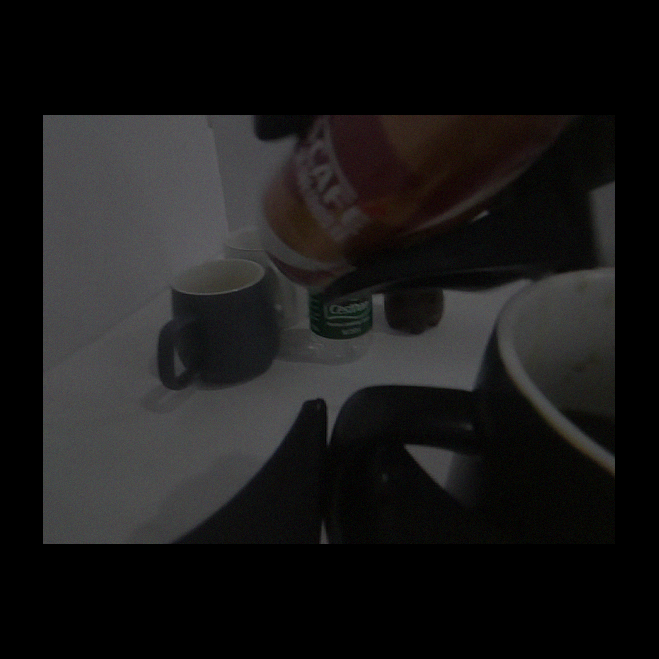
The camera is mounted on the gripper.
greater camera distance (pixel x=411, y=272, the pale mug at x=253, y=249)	The pale mug at x=253, y=249.
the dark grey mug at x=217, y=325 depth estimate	0.345 meters.
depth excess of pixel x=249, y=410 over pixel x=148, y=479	0.056 meters.
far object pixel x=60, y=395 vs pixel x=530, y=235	Pixel x=60, y=395.
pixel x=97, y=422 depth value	0.337 meters.
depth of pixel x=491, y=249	0.145 meters.
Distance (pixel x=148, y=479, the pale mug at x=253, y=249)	0.220 meters.
